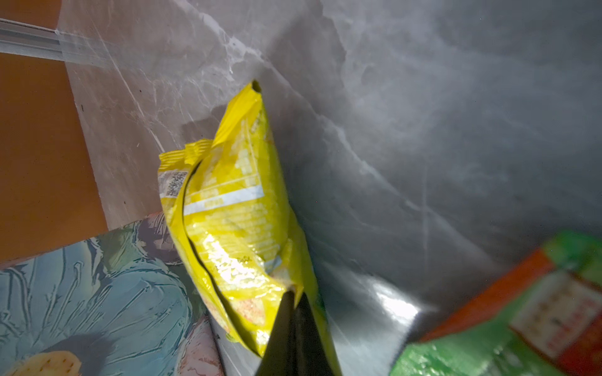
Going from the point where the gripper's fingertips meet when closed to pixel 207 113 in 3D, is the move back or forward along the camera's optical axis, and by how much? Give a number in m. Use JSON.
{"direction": "forward", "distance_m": 0.056}

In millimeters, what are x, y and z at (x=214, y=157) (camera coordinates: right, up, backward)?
(-34, 11, -90)

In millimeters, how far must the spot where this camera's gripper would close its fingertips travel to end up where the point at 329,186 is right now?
52

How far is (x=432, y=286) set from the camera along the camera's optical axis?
8.0cm

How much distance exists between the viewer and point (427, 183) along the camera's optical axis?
0.075 metres

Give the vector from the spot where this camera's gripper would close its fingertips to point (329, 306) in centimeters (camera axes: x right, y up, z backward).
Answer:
(1.8, -1.1, -1.9)

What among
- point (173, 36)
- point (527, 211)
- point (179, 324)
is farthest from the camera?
point (179, 324)

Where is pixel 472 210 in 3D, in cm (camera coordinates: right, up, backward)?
(5.8, -0.8, -6.8)

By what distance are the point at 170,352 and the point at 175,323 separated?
0.064 ft

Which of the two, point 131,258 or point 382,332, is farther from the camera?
point 131,258

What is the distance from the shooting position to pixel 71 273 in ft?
0.498

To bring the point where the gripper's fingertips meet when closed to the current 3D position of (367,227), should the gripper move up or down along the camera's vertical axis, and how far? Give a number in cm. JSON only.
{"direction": "up", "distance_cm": 3.3}

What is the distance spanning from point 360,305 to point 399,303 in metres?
0.019

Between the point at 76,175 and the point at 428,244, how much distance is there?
68.9 cm

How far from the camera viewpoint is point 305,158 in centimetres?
10.6

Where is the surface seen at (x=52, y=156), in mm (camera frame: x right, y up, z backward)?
(-526, 54, -457)

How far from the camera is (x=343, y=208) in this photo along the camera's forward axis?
0.097 metres

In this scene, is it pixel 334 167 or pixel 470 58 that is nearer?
pixel 470 58

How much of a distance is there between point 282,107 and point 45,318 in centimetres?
19.6

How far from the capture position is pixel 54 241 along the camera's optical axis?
462mm

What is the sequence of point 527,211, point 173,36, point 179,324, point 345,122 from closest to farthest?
point 527,211 < point 345,122 < point 173,36 < point 179,324

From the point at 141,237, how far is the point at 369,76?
0.213 m

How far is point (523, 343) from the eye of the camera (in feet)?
0.198

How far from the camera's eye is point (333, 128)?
0.305 ft

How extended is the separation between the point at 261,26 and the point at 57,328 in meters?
0.214

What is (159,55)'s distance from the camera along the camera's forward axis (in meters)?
0.179
